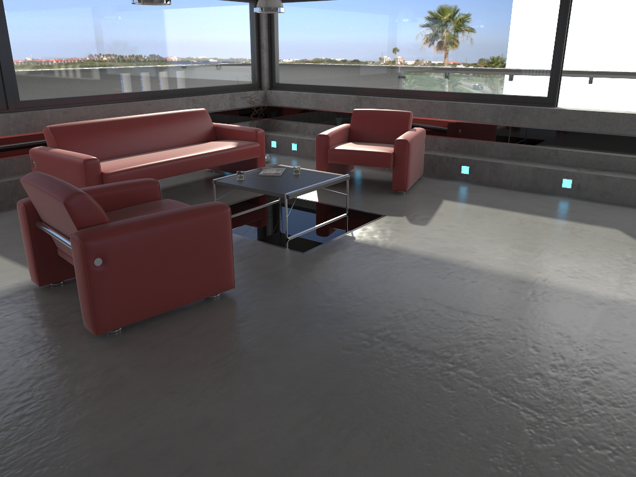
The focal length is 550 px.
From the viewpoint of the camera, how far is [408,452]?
2420 millimetres

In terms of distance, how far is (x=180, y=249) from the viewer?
3.54 meters

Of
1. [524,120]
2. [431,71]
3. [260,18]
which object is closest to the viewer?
[524,120]

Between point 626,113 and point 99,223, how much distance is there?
5.85m

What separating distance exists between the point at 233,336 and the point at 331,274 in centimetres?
115

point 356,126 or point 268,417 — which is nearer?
point 268,417

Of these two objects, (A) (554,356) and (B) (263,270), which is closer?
(A) (554,356)

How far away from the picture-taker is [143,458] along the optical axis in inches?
93.7

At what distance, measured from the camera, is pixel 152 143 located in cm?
668

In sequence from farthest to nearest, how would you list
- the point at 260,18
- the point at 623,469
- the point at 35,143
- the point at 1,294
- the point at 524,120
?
1. the point at 260,18
2. the point at 524,120
3. the point at 35,143
4. the point at 1,294
5. the point at 623,469

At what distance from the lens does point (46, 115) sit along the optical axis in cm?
647

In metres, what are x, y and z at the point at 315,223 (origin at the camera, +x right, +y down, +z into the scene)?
(-0.03, -0.15, 5.53)

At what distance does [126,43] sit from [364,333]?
5.74 metres

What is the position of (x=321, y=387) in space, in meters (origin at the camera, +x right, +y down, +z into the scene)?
(0.02, 0.78, 2.88)

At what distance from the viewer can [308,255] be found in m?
4.69

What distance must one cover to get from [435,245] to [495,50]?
11.8 ft

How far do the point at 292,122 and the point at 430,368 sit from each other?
6807 millimetres

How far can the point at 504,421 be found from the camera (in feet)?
8.60

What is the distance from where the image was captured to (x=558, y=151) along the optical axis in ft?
22.5

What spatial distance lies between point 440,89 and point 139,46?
164 inches

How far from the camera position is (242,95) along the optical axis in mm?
8979

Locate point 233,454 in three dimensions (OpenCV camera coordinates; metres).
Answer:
(-0.37, 0.94, 2.41)
